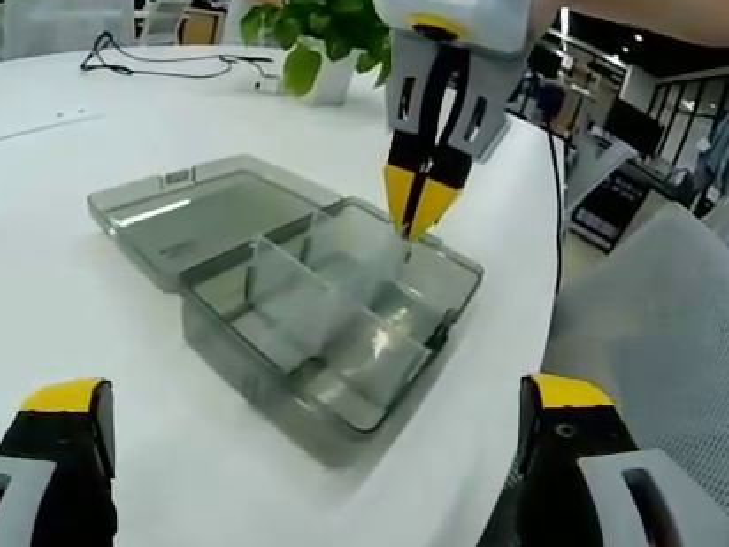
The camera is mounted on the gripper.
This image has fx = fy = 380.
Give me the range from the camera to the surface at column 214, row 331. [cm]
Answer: 15.8 centimeters
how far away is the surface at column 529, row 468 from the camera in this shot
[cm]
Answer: 7.4 centimeters
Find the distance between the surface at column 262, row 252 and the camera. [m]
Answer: 0.202 meters
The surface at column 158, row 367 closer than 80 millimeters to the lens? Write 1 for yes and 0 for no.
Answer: 0
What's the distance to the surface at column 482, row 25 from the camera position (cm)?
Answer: 12.5 centimeters
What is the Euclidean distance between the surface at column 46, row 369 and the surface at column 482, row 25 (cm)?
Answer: 26.4 centimeters
